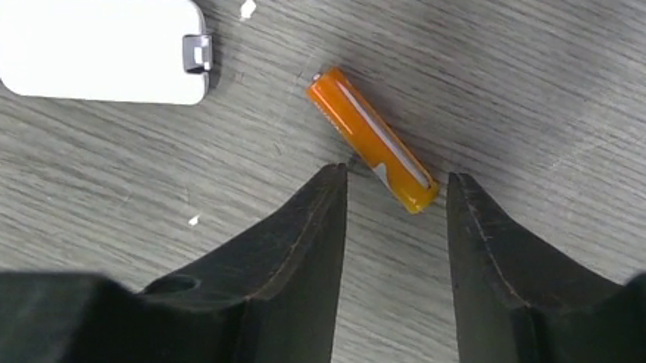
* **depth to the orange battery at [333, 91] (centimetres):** 14.1
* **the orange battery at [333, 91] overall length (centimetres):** 4.3
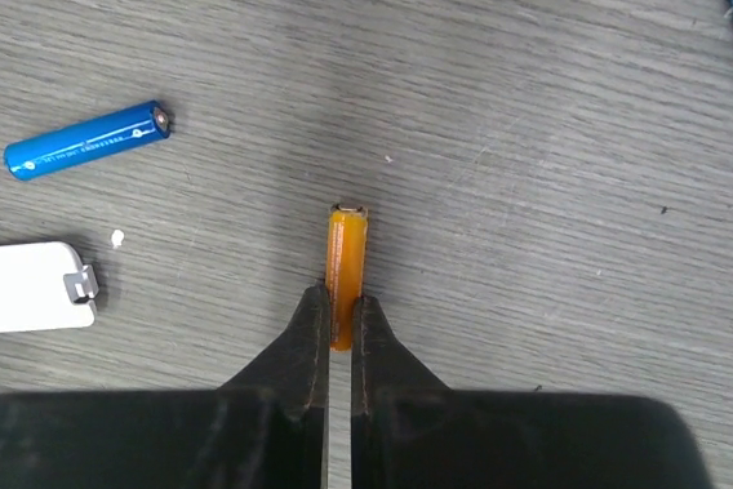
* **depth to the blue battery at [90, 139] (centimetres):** 12.7
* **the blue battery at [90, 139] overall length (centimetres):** 4.4
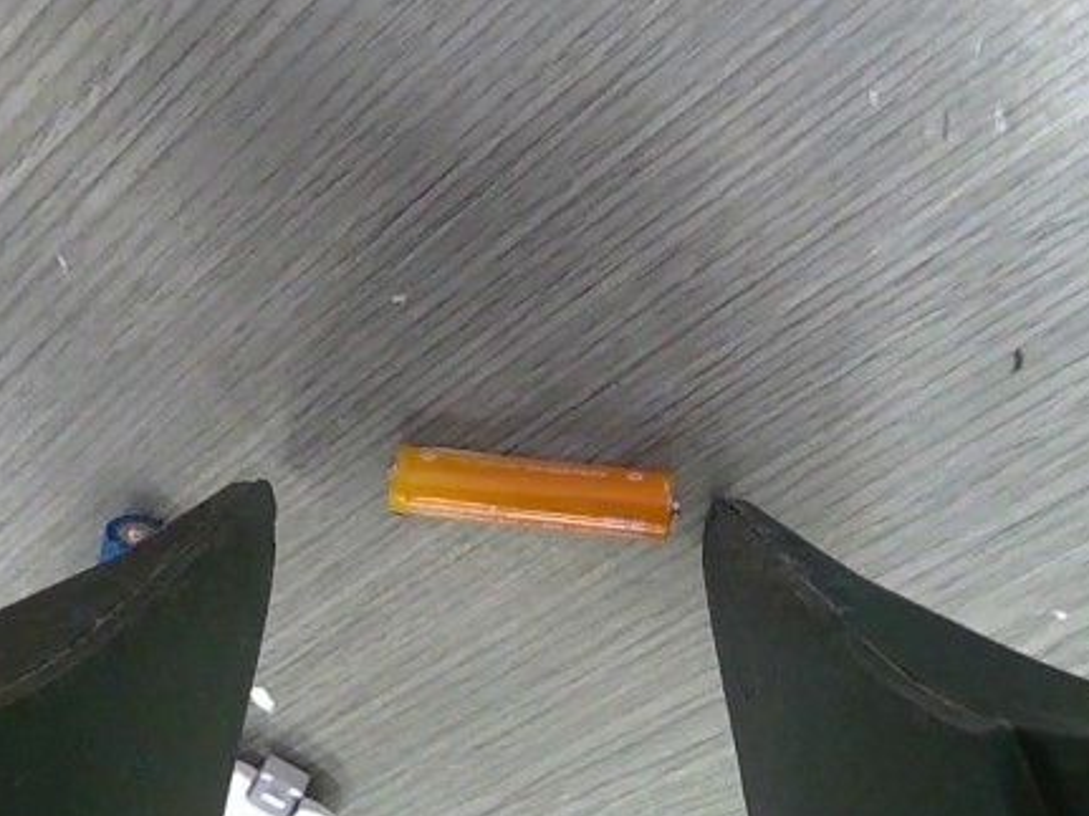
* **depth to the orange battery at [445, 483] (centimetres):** 14.6
